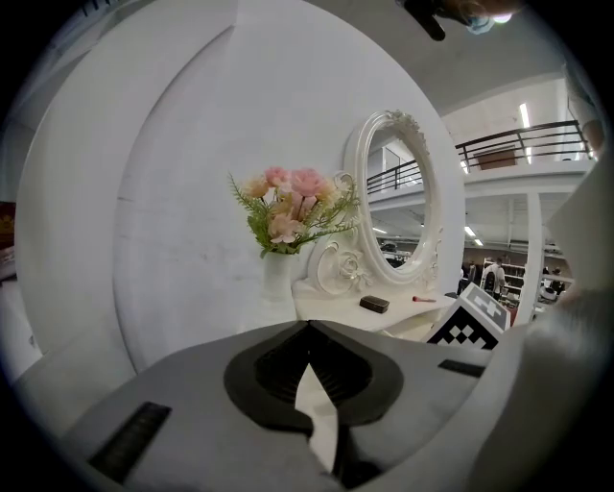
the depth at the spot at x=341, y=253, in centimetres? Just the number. 36.1
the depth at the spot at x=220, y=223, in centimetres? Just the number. 29.1
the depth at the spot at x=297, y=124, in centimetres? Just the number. 32.9
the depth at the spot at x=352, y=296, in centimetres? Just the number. 38.7
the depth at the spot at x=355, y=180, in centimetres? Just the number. 34.6
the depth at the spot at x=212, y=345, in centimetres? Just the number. 6.1
